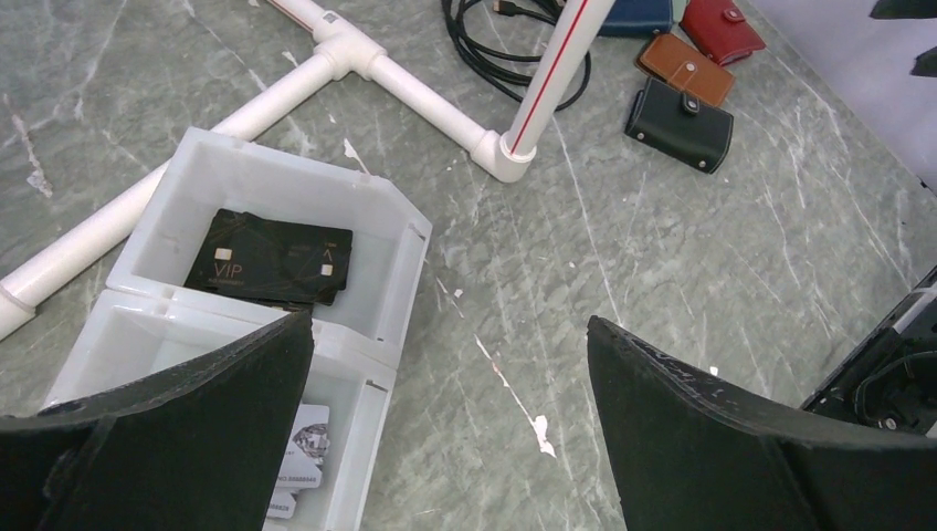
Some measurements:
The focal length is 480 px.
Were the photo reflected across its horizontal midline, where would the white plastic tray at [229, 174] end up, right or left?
left
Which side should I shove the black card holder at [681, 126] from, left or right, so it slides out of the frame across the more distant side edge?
right
